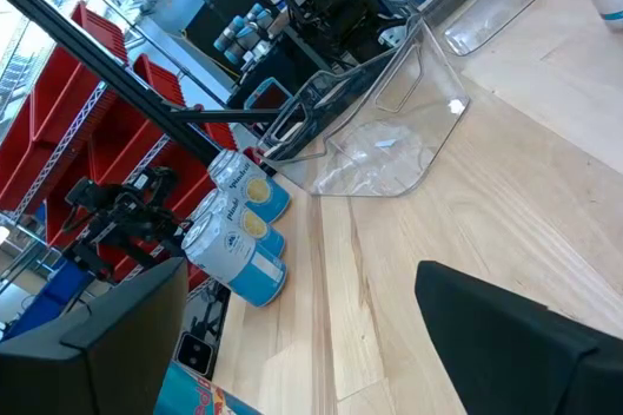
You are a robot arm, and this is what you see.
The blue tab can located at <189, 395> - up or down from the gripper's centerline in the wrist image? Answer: down
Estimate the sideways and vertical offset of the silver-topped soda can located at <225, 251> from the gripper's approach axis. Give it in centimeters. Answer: 5.8cm left and 14.4cm down
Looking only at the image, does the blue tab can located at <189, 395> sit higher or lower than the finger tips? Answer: lower
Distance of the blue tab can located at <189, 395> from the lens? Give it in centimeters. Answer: 23.9cm
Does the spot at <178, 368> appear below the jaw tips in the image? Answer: yes
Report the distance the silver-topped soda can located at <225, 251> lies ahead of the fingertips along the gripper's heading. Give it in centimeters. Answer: 28.6cm
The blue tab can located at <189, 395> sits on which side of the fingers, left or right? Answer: left
